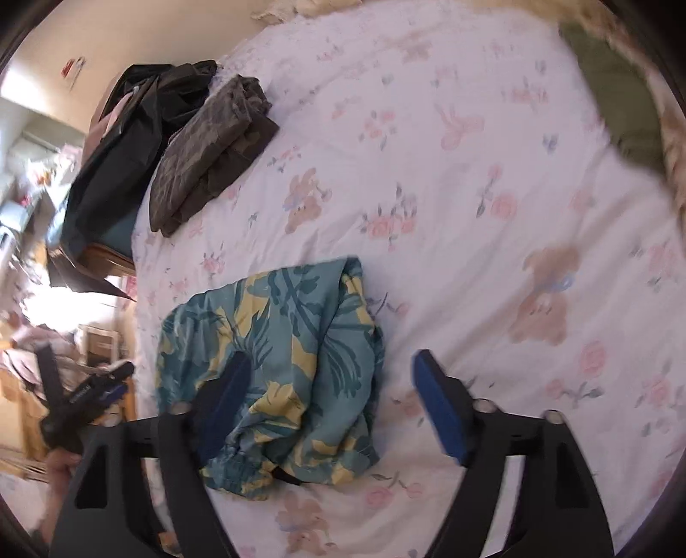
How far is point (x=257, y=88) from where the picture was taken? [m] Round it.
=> 0.40 metres
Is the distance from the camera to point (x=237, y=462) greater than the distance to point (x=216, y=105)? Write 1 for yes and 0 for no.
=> 0
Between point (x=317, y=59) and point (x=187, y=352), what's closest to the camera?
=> point (x=187, y=352)
